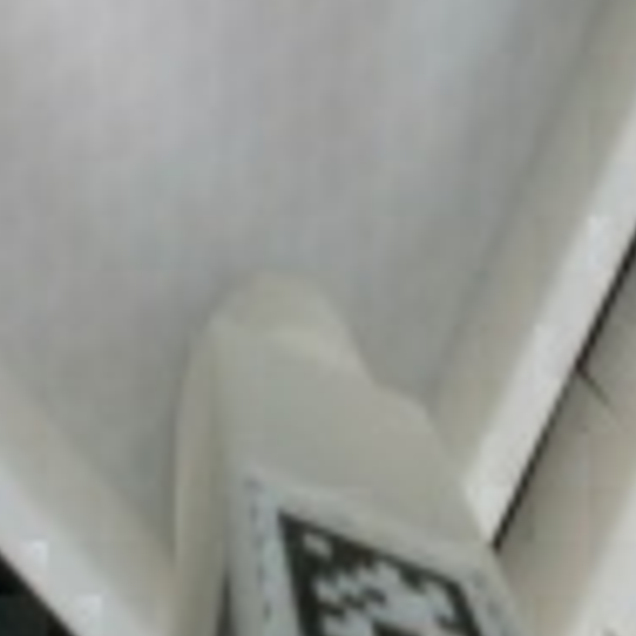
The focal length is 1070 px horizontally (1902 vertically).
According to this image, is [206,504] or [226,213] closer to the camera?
[206,504]

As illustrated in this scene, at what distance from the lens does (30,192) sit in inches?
6.75

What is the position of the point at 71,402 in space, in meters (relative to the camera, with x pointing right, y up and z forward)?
(-0.041, -0.008, 0.176)

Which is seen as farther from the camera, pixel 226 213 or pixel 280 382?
pixel 226 213

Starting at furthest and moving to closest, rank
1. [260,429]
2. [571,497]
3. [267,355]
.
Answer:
[571,497]
[267,355]
[260,429]

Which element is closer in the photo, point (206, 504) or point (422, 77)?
point (206, 504)

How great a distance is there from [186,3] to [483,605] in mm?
86

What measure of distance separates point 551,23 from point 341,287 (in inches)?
1.63

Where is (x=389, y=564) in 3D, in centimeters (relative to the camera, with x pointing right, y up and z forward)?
(0.7, -1.4, 10.7)

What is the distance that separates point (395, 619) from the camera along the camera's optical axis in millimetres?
98

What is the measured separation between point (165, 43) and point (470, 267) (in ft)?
0.18

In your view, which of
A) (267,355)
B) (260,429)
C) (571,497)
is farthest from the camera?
(571,497)

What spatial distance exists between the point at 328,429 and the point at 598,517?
56mm

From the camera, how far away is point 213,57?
0.566 feet

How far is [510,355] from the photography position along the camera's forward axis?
16.2cm

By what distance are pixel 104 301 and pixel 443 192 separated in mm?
57

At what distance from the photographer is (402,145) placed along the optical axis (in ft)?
0.58

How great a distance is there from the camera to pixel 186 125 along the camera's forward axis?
173mm

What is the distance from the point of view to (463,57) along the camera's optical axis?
17.8 centimetres

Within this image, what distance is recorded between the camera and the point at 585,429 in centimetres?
17.8

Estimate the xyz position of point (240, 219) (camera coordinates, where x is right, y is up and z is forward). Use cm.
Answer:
(-1.3, 0.9, 17.6)

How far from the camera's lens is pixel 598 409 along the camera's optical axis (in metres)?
0.18

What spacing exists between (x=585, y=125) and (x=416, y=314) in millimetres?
32
